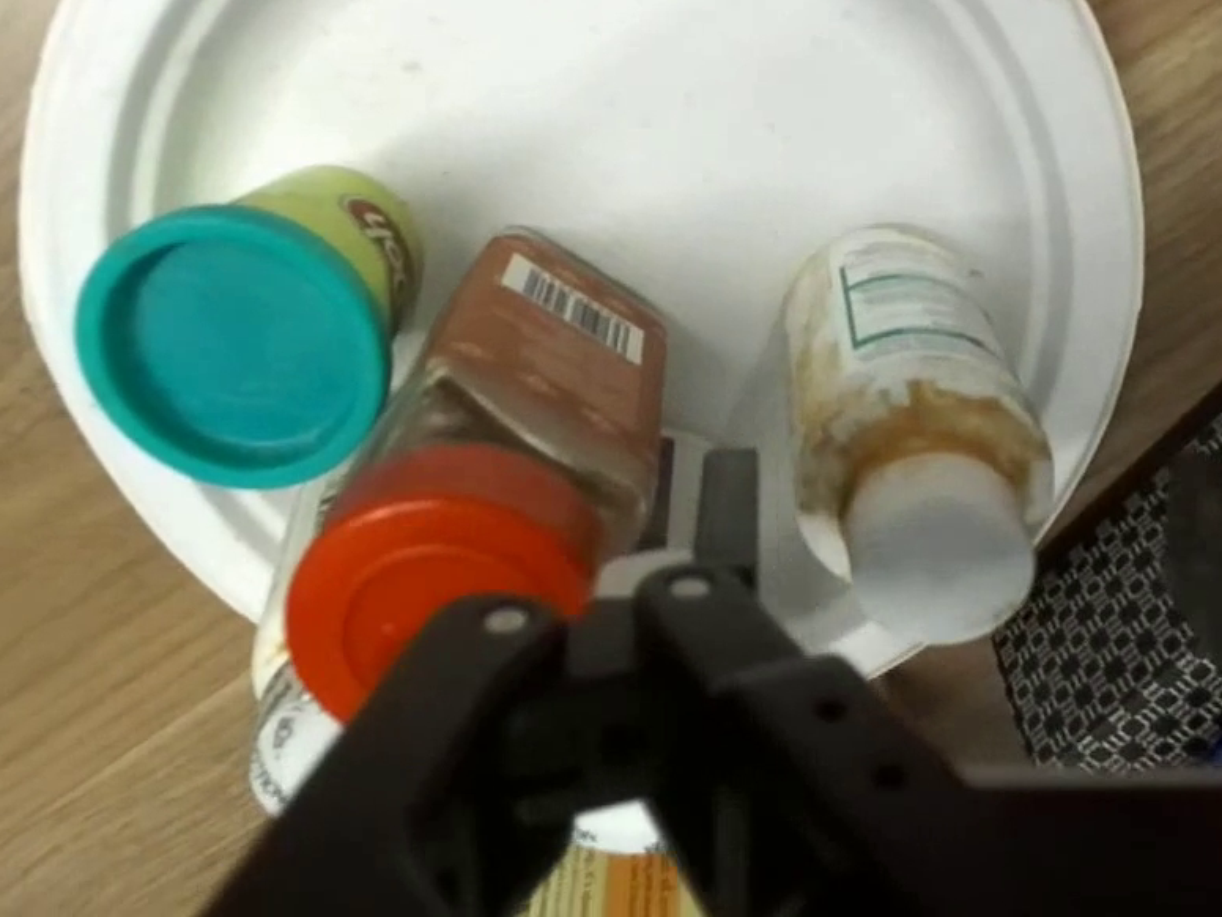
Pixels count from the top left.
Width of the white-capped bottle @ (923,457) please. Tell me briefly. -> To fit around the white-capped bottle @ (923,457), the fingers should spread 3.8 centimeters.
